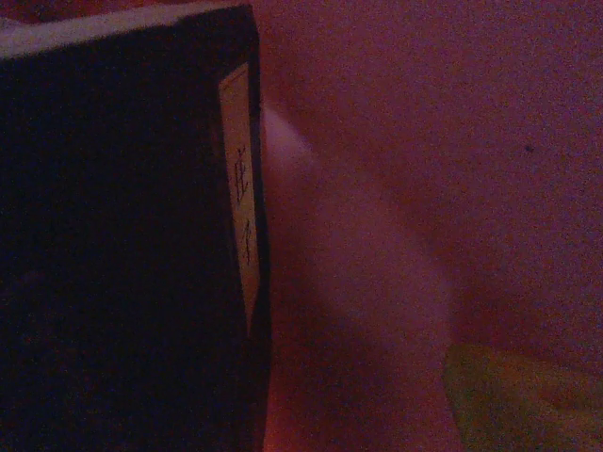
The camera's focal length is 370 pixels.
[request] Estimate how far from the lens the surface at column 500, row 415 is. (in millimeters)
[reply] 71
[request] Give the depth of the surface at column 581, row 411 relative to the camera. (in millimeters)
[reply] 61
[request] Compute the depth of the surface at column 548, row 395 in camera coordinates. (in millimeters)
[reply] 69
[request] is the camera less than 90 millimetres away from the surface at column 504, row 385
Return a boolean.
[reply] true
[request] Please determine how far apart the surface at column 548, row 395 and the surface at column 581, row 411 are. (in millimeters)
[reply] 8
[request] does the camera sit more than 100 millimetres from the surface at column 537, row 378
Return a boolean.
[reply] false
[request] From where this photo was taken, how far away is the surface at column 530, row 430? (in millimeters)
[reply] 61
